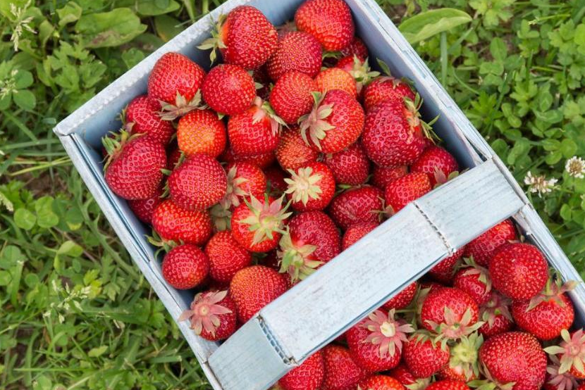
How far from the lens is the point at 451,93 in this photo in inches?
115

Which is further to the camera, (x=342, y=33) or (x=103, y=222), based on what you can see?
(x=103, y=222)

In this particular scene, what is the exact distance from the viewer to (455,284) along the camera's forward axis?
2.09 metres

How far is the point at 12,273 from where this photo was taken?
2.85m

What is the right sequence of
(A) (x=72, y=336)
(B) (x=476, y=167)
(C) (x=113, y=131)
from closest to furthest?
(B) (x=476, y=167)
(C) (x=113, y=131)
(A) (x=72, y=336)

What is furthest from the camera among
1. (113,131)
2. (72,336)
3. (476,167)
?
(72,336)

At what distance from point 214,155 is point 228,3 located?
1.39 feet

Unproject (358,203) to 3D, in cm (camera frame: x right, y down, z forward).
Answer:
(18, 2, 211)

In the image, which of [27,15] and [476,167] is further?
[27,15]

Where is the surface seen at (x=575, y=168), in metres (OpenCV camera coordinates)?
(0.98, -0.09, 2.74)

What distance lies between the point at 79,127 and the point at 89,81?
2.57ft

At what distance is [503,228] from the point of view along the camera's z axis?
2.07 meters

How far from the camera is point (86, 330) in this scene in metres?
2.83

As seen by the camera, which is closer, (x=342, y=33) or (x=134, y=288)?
(x=342, y=33)

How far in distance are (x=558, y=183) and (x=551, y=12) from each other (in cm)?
66

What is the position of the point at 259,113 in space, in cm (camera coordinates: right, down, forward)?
(-8, -21, 202)

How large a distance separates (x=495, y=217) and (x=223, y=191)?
0.68m

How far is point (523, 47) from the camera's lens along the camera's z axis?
291 centimetres

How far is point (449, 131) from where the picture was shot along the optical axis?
213 cm

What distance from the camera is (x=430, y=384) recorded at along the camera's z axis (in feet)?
6.68

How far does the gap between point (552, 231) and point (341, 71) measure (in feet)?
3.73

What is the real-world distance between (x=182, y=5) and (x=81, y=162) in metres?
1.08

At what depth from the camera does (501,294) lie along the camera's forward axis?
2096 millimetres
